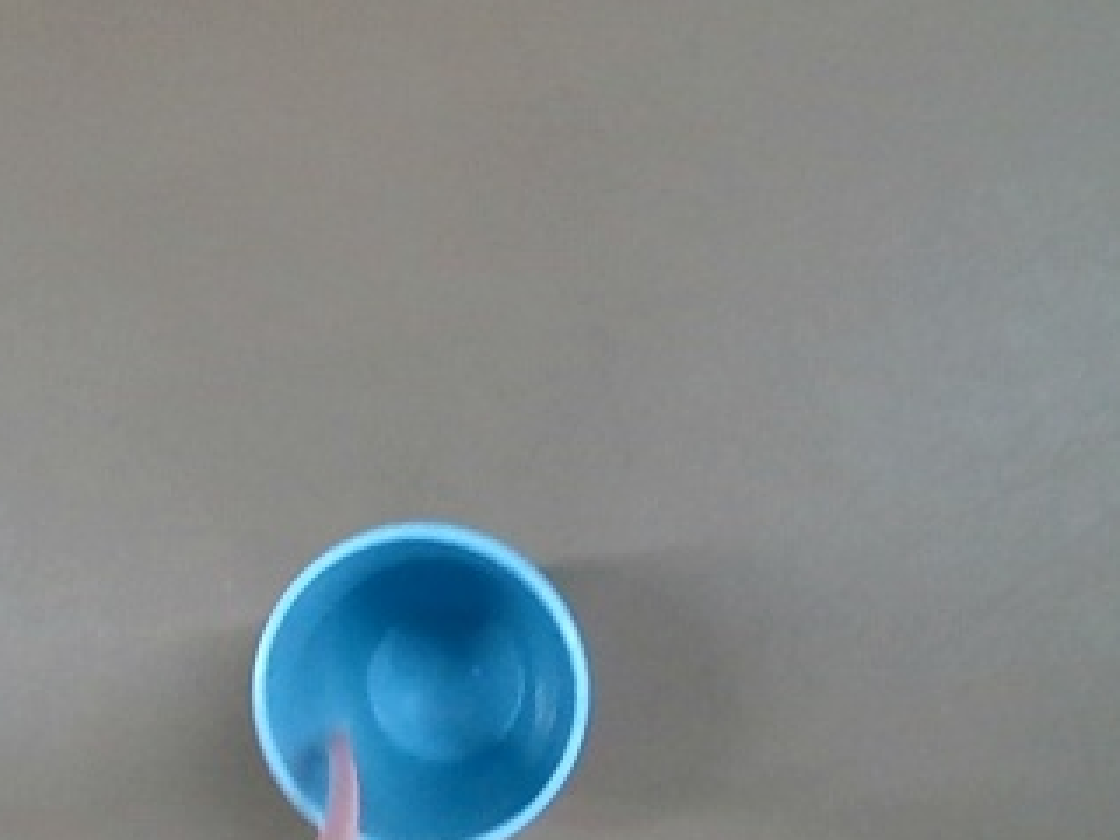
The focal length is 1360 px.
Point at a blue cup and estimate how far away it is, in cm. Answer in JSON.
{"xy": [418, 642], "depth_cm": 40.2}
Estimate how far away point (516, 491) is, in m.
0.41
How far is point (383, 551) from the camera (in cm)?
33.9
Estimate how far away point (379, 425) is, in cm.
41.8
